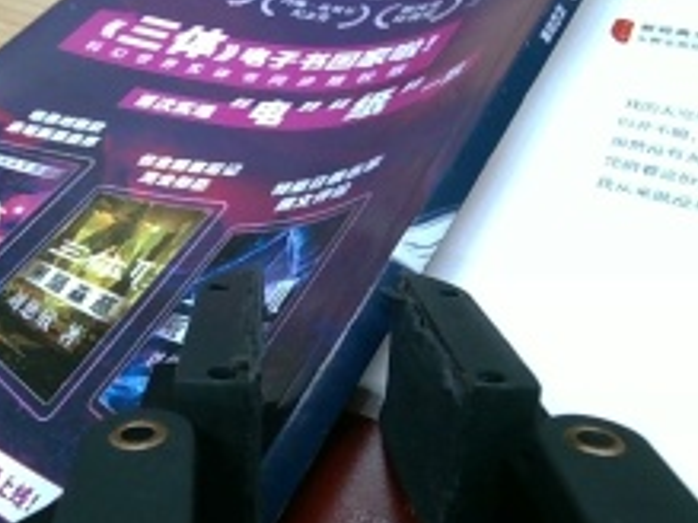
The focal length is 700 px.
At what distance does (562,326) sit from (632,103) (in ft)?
0.200

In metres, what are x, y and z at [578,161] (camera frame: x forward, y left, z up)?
(0.146, -0.045, 0.020)

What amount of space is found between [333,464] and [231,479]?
0.022 metres

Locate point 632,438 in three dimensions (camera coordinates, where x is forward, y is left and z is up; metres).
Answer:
(0.072, -0.028, -0.018)

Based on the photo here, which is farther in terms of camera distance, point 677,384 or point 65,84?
point 65,84

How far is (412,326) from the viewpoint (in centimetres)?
8.9

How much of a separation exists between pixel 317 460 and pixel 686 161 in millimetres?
98

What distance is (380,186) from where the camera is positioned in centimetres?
15.1

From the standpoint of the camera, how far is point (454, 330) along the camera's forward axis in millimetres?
84

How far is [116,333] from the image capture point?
0.150 meters

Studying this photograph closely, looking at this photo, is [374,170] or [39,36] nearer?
[374,170]

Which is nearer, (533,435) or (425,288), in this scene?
(533,435)

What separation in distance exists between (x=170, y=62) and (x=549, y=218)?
0.137 m

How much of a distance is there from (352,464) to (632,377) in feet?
0.166

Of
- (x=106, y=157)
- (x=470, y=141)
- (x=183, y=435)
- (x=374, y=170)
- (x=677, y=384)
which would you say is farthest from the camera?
(x=106, y=157)

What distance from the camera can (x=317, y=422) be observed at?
94mm

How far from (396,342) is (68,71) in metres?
0.174

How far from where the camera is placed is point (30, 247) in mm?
171

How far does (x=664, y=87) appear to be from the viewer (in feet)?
0.521

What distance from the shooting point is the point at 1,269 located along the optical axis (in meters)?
0.167

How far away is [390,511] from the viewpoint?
10.1cm

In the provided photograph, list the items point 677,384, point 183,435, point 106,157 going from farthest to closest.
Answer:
point 106,157
point 677,384
point 183,435

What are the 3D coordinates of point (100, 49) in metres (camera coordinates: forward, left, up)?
(0.227, 0.083, 0.071)
